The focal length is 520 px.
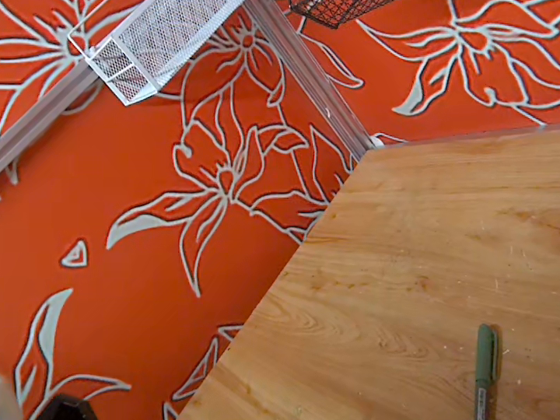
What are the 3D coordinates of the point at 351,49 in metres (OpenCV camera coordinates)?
(0.115, -0.250, 0.853)

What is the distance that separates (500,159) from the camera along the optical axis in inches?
27.60

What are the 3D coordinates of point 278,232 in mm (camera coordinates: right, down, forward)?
(-6, 34, 929)

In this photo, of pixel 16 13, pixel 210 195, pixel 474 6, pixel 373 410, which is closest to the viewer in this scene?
pixel 373 410

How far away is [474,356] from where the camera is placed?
0.520m

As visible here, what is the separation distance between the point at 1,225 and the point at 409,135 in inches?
25.82

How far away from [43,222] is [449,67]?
23.93 inches

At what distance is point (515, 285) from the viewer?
54.7cm

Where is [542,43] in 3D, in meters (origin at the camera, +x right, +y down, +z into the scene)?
(0.315, -0.190, 0.633)

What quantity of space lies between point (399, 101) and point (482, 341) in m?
0.458

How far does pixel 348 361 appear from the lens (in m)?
0.629

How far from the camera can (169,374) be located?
2.700 ft

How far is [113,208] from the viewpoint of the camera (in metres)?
0.773

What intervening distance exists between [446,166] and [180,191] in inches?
16.03

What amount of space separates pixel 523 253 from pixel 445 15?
31.2 centimetres

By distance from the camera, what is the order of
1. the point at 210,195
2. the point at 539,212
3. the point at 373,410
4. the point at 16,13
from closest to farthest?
the point at 373,410
the point at 539,212
the point at 16,13
the point at 210,195

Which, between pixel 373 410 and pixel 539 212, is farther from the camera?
pixel 539 212

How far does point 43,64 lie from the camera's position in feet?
2.355

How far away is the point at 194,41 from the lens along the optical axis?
2.312ft

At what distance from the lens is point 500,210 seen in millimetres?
638

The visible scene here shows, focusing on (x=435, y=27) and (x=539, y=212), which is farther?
(x=435, y=27)

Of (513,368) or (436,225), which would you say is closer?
(513,368)

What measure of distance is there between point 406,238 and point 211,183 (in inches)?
12.88
